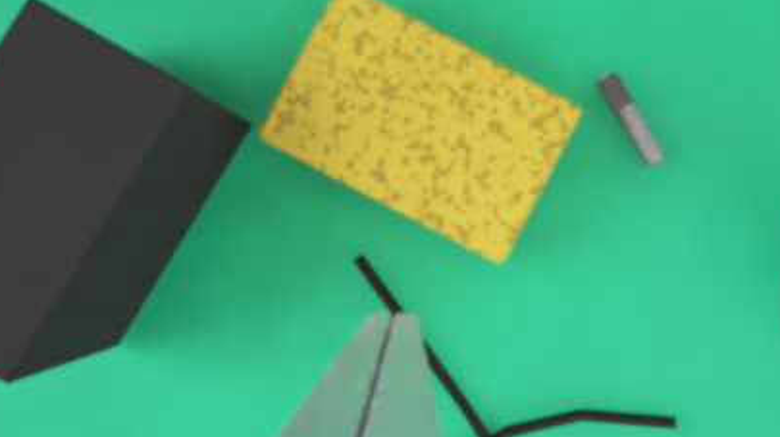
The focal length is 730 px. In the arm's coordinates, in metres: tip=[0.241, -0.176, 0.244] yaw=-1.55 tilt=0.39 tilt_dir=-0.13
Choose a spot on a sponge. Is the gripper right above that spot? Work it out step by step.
Sponge: at (420, 122)
Going straight down, the gripper lands at: (417, 276)
Error right in the picture ≈ 0.002 m
Error up in the picture ≈ 0.063 m
Picture right, in the arm's axes = (cos(yaw), sin(yaw)) = (cos(-1.55), sin(-1.55)) = (0.021, -1.000)
Picture up, in the arm's axes = (-sin(yaw), cos(yaw)) = (1.000, 0.021)
Move = error right * picture right + error up * picture up = 0.002 * (0.021, -1.000) + 0.063 * (1.000, 0.021) = (0.063, -0.001) m
Target = tip + move = (0.241, -0.176) + (0.063, -0.001) = (0.304, -0.177) m
Length of the move = sqrt(0.063^2 + (-0.001)^2) = 0.063 m
Lined up (within 0.02 m)? 0.063 >= 0.02, so no
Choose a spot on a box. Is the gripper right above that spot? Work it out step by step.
Box: at (68, 193)
Going straight down, the gripper lands at: (417, 276)
Error right in the picture ≈ -0.109 m
Error up in the picture ≈ 0.030 m
Picture right, in the arm's axes = (cos(yaw), sin(yaw)) = (cos(-1.55), sin(-1.55)) = (0.021, -1.000)
Picture up, in the arm's axes = (-sin(yaw), cos(yaw)) = (1.000, 0.021)
Move = error right * picture right + error up * picture up = -0.109 * (0.021, -1.000) + 0.030 * (1.000, 0.021) = (0.028, 0.110) m
Target = tip + move = (0.241, -0.176) + (0.028, 0.110) = (0.269, -0.066) m
Length of the move = sqrt(0.028^2 + 0.110^2) = 0.114 m
Lined up (within 0.02 m)? 0.114 >= 0.02, so no
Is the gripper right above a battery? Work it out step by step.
Battery: at (630, 120)
Going straight down, the gripper lands at: (417, 276)
Error right in the picture ≈ 0.092 m
Error up in the picture ≈ 0.069 m
Picture right, in the arm's axes = (cos(yaw), sin(yaw)) = (cos(-1.55), sin(-1.55)) = (0.021, -1.000)
Picture up, in the arm's axes = (-sin(yaw), cos(yaw)) = (1.000, 0.021)
Move = error right * picture right + error up * picture up = 0.092 * (0.021, -1.000) + 0.069 * (1.000, 0.021) = (0.071, -0.091) m
Target = tip + move = (0.241, -0.176) + (0.071, -0.091) = (0.312, -0.267) m
Length of the move = sqrt(0.071^2 + (-0.091)^2) = 0.115 m
Lined up (within 0.02 m)? 0.115 >= 0.02, so no
